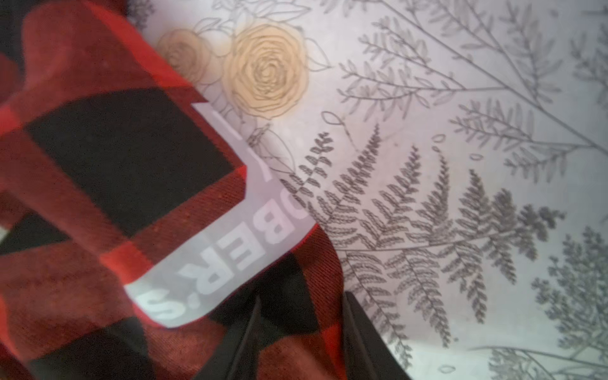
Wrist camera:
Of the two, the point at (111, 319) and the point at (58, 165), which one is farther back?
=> the point at (111, 319)
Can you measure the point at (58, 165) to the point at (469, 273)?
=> approx. 5.7 inches
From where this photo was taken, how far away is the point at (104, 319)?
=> approx. 3.3 inches
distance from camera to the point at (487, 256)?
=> approx. 3.5 inches
